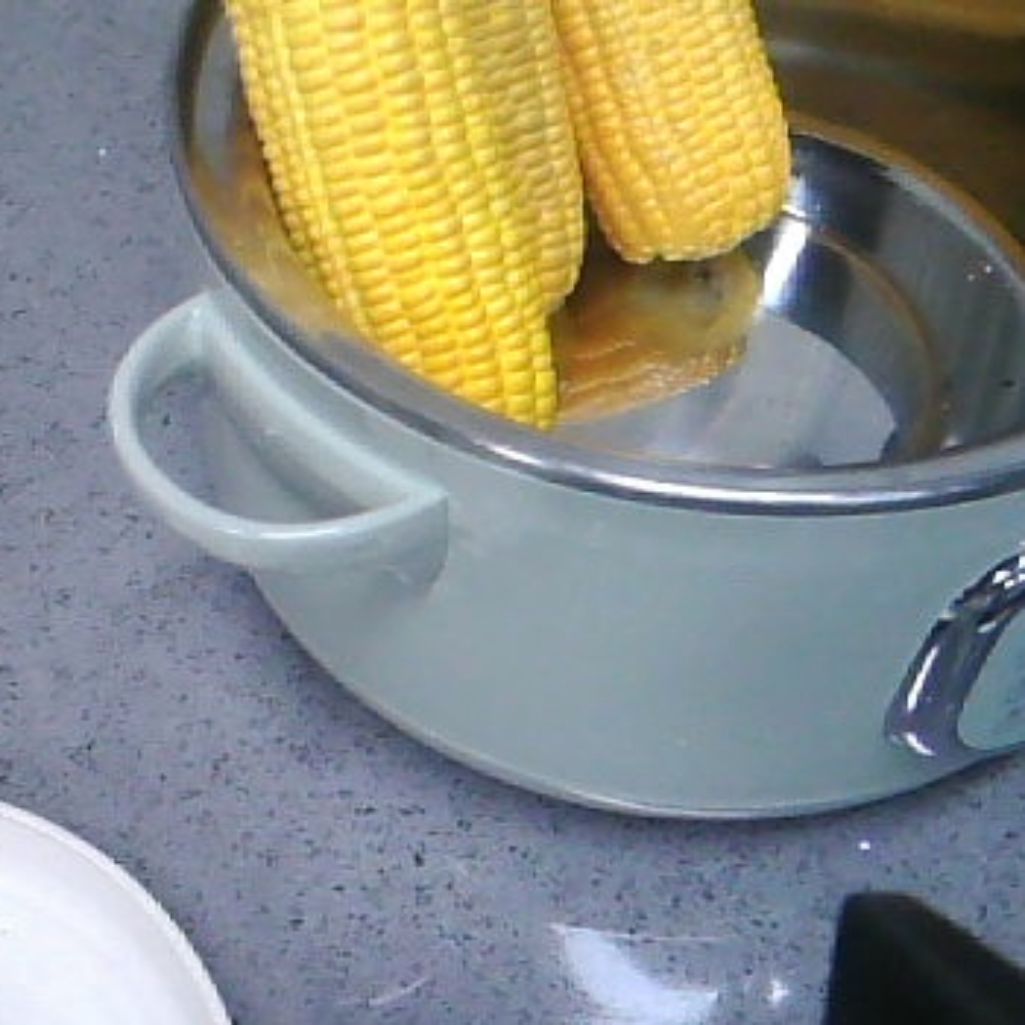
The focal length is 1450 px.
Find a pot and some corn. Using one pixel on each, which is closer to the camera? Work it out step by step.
Pot: at (812, 584), depth ≈ 25.6 cm
Corn: at (675, 103), depth ≈ 34.4 cm
Comparison: 25.6 < 34.4
Closer to the camera: pot
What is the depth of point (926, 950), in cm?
10.5
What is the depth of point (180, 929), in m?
0.343
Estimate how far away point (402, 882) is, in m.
0.348
